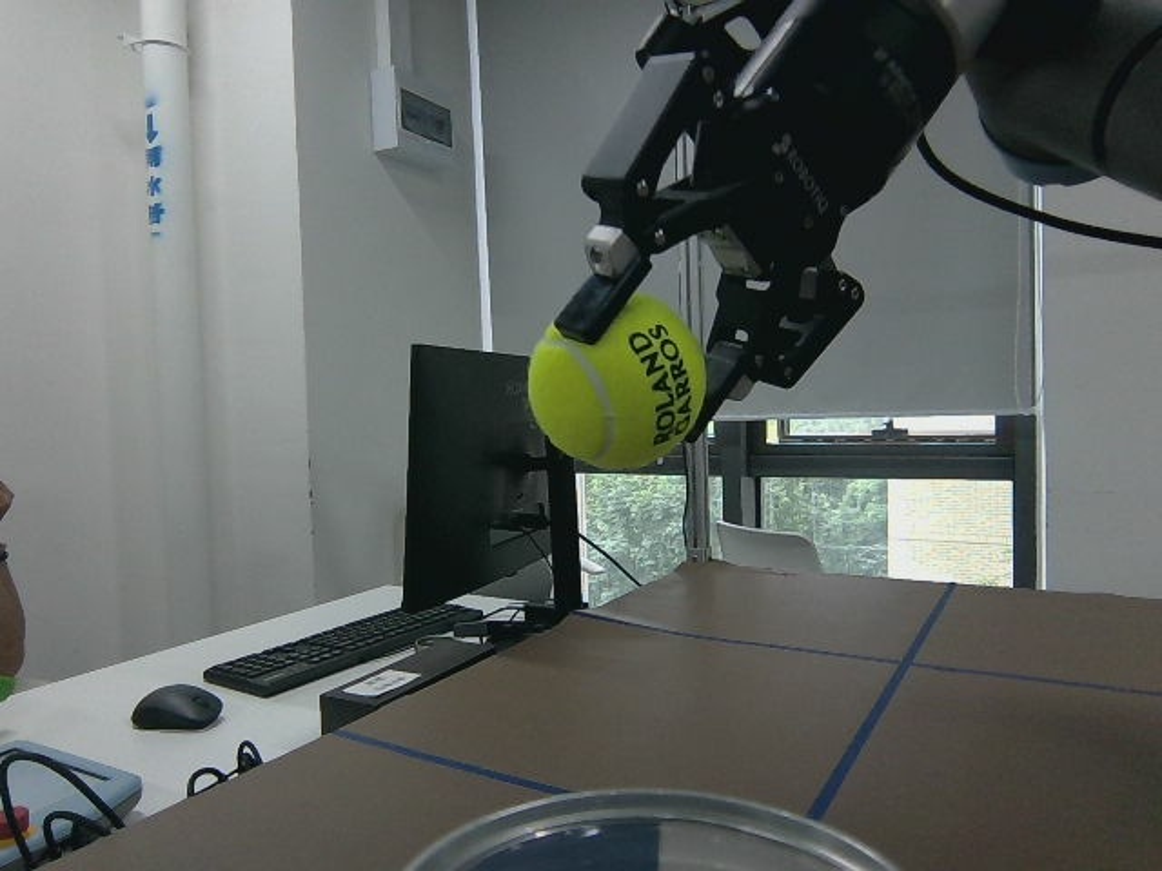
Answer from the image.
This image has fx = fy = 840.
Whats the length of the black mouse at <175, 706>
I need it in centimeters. 10.2cm.
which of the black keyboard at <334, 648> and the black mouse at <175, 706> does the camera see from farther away The black keyboard.
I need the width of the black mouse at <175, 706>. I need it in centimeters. 5.7cm.
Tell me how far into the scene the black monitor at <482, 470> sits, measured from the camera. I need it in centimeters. 112.2cm.
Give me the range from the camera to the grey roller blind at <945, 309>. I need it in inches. 91.8in.
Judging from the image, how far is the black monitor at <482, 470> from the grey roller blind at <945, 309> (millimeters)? 1710mm.
